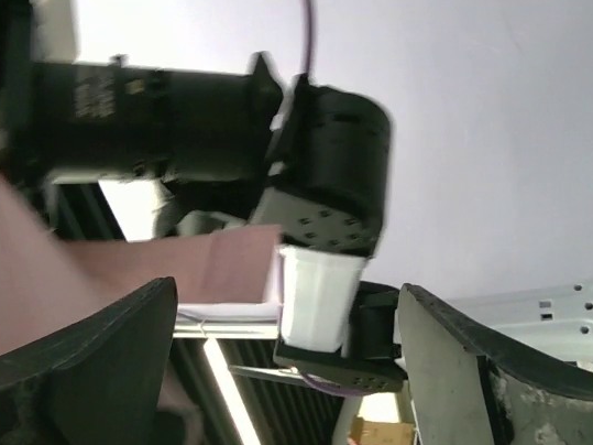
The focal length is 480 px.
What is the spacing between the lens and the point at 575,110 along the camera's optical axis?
1.891 feet

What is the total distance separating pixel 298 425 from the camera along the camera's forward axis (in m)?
3.854

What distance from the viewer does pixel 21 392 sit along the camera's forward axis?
66 mm

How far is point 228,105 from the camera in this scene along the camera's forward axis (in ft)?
0.777

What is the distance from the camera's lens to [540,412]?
63 mm

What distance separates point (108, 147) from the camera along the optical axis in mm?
219

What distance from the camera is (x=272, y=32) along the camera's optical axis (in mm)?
641

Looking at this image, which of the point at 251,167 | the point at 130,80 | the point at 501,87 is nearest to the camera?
the point at 130,80

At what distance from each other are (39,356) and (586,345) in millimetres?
371

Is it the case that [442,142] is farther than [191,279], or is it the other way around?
[442,142]

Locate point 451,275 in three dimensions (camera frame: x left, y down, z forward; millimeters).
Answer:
(-242, 84, 741)

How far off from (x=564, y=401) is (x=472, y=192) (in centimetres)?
64.7

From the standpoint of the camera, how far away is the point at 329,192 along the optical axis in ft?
0.785

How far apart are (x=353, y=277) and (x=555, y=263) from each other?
0.493 metres

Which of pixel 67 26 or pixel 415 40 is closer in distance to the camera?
pixel 67 26

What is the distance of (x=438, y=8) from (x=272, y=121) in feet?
1.379

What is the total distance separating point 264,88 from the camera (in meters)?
0.242

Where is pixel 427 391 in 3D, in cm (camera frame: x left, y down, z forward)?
(-3.2, 4.1, 11.5)

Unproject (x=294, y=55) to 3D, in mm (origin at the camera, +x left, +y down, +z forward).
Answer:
(3, -225, 648)

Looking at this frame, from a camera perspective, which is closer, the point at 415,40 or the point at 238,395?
the point at 415,40

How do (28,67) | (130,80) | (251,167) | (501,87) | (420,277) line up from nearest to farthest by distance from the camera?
(28,67)
(130,80)
(251,167)
(501,87)
(420,277)

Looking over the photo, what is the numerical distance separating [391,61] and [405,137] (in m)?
0.103

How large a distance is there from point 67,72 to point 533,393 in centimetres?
22.1
